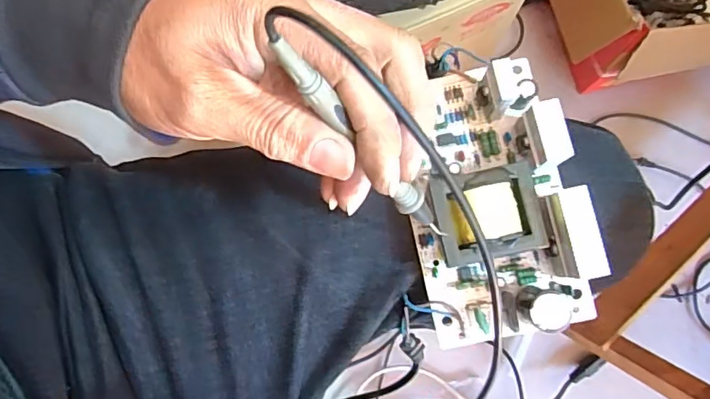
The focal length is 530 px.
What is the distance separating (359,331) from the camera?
0.33 m

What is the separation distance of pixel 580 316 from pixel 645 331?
58.6cm

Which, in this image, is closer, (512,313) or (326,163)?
(326,163)

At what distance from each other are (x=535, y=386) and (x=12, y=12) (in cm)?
73.9

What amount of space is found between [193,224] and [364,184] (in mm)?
142

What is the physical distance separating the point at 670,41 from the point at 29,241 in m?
0.75

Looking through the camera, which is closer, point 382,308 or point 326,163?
point 326,163

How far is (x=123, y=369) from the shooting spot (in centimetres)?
32.5

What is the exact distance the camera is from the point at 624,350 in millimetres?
642

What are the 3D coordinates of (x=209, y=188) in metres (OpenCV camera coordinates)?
(-0.092, -0.007, 0.335)

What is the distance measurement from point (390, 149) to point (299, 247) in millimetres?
137

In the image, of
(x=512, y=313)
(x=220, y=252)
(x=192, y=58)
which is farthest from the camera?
(x=220, y=252)

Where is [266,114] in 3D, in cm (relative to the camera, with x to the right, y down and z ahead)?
(-3.3, -3.2, 20.1)

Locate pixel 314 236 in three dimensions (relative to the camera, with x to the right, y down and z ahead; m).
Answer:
(-0.024, 0.022, 0.322)

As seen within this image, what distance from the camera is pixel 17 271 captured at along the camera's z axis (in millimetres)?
295

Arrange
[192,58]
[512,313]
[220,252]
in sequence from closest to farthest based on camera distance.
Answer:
1. [192,58]
2. [512,313]
3. [220,252]

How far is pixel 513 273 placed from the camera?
0.31 meters

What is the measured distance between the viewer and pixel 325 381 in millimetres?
351

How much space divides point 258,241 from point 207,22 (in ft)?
0.51

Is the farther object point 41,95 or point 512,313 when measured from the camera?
point 512,313

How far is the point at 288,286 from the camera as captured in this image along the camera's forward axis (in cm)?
32.5

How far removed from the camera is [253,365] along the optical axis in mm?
332

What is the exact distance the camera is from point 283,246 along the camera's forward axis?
0.32 meters
